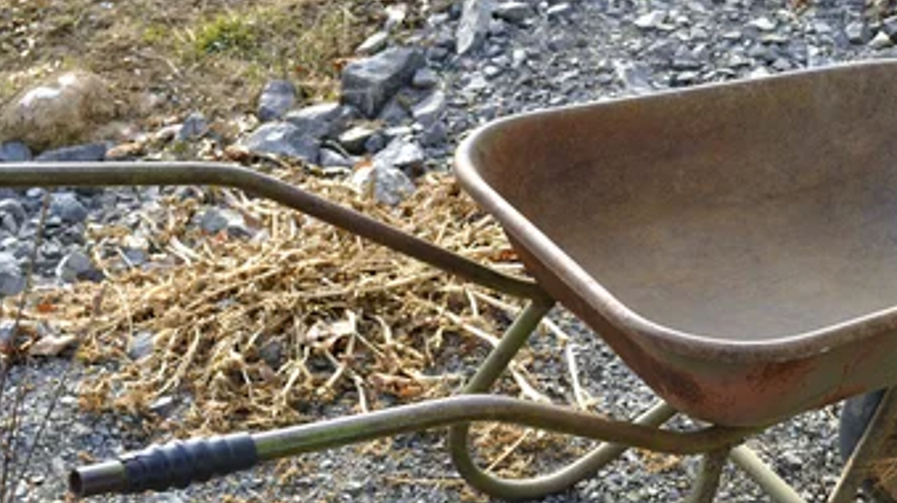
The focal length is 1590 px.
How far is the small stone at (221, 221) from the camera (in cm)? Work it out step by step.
Edges: (195, 222), (254, 229)
Physical span: about 15.4 cm
Apparent span = sqrt((254 - 195)^2 + (229 - 222)^2) = 59 px
Distance from the camera = focal length * physical span / apparent span = 1590 * 15.4 / 59 = 415.0 cm
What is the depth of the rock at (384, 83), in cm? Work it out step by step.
Edges: (349, 108), (414, 47)
Physical span: about 26.4 cm
Apparent span = sqrt((414 - 349)^2 + (108 - 47)^2) = 89 px
Distance from the camera = focal length * physical span / apparent span = 1590 * 26.4 / 89 = 471.6 cm
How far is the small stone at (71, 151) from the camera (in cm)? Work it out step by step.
Edges: (37, 156), (107, 153)
Physical span: about 20.4 cm
Apparent span = sqrt((107 - 37)^2 + (156 - 153)^2) = 70 px
Distance from the camera = focal length * physical span / apparent span = 1590 * 20.4 / 70 = 463.4 cm
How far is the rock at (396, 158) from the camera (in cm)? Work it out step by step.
Edges: (373, 159), (426, 159)
Physical span: about 14.6 cm
Apparent span = 426 - 373 = 53 px
Distance from the camera = focal length * physical span / apparent span = 1590 * 14.6 / 53 = 438.0 cm
